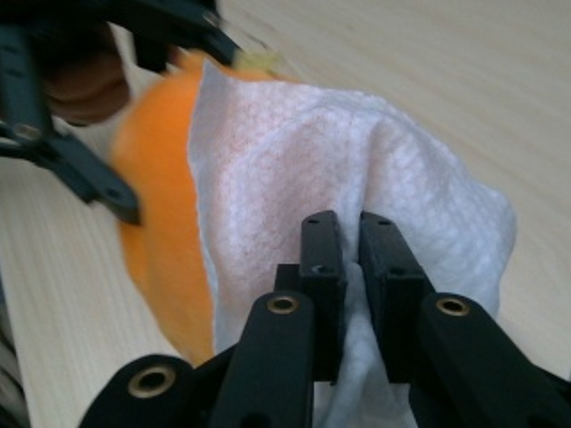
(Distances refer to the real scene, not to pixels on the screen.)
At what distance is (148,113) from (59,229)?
15.3 cm

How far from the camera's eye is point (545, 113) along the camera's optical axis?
0.866ft

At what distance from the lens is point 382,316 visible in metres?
0.075

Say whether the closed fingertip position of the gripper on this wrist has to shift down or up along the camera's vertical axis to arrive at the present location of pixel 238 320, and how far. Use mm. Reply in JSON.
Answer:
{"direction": "down", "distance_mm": 22}

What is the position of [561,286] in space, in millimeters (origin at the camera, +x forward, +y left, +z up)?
(184, -137, -36)

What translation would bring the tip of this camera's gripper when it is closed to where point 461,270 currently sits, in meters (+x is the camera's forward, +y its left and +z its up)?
(0.001, -0.037, -0.010)

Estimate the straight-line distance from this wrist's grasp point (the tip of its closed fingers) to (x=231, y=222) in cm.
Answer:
3.0

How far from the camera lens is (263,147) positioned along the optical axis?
11.2cm

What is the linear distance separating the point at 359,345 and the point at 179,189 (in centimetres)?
8.5

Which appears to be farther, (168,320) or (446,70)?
(446,70)

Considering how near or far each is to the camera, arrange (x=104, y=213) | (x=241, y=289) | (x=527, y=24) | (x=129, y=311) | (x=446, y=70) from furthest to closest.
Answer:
1. (x=527, y=24)
2. (x=446, y=70)
3. (x=104, y=213)
4. (x=129, y=311)
5. (x=241, y=289)

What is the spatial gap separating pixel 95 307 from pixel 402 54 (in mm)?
307

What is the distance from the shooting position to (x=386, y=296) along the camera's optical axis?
74mm

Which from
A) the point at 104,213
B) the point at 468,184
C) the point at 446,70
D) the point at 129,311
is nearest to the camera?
the point at 468,184

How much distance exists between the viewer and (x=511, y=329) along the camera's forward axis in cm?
17.5

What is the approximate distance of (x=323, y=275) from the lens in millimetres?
74

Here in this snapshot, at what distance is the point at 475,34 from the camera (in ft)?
1.123

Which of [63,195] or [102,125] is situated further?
[102,125]

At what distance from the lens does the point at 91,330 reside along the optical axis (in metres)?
0.208

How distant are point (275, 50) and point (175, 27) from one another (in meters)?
0.215

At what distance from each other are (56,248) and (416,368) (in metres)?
0.246

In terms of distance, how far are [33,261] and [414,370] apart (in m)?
0.249

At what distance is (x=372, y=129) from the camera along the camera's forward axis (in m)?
0.110

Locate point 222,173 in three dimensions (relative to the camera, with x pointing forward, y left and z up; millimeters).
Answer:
(127, 20, 13)

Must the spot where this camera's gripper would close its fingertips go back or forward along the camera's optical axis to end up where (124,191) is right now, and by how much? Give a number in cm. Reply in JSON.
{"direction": "forward", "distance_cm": 2.9}

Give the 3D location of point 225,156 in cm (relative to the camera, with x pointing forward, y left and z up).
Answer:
(13.2, 2.0, 1.9)

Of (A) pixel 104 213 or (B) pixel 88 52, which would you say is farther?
(A) pixel 104 213
